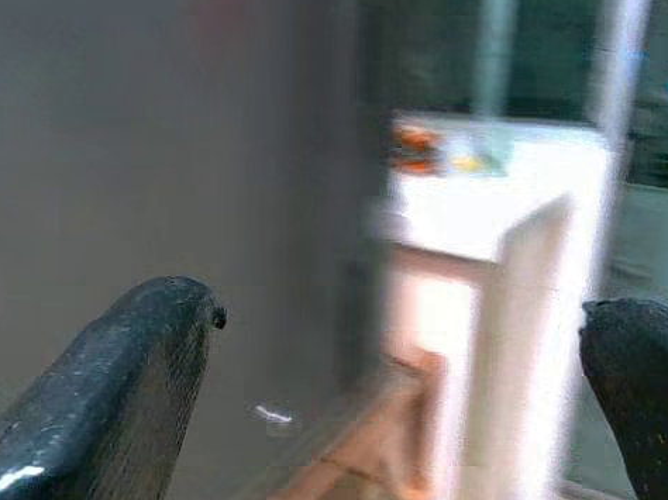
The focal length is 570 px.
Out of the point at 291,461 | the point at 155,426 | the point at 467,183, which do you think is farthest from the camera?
the point at 467,183

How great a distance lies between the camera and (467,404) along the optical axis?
693mm

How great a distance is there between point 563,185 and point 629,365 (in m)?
0.918

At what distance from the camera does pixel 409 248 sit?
25.59 inches

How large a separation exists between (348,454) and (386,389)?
11.4 centimetres

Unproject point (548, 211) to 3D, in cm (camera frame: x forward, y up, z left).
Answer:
(86.2, 5.8, -32.9)

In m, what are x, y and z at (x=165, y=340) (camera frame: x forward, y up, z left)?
(0.077, -0.012, 0.023)

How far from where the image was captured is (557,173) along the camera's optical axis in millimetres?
1014

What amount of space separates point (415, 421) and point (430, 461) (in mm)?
70

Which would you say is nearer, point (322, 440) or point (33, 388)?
point (33, 388)

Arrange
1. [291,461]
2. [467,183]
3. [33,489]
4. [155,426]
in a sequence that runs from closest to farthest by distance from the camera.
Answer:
[33,489]
[155,426]
[291,461]
[467,183]

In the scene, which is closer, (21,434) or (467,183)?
(21,434)

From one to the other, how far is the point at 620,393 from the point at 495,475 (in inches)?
37.62

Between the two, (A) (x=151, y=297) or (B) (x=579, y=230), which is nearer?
(A) (x=151, y=297)

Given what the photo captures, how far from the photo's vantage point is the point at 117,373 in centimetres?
6.6

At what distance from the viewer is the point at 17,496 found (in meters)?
0.053

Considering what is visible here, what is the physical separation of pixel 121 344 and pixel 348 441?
447 millimetres

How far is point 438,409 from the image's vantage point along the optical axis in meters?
0.680

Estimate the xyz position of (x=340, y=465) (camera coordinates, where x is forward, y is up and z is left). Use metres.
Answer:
(0.462, -0.176, -0.005)

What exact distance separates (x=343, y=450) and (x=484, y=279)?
271 mm

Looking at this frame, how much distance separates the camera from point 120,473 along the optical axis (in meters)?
0.065

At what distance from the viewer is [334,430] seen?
1.554 ft

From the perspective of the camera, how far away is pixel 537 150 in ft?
3.392
